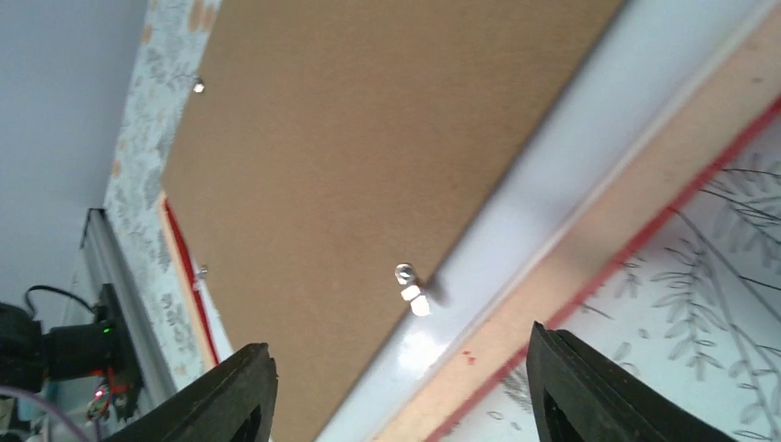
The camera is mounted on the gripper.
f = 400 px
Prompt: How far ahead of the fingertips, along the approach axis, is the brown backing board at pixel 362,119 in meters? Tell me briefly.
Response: I'd say 0.138 metres.

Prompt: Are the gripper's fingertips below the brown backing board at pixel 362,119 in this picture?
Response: Yes.

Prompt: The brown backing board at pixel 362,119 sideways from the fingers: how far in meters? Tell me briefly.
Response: It comes to 0.021 metres left.

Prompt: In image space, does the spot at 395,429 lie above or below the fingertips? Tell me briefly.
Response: In the picture, the spot at 395,429 is below the fingertips.

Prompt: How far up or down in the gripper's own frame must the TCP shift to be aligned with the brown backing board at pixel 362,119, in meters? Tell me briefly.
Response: Move 0.033 metres up.

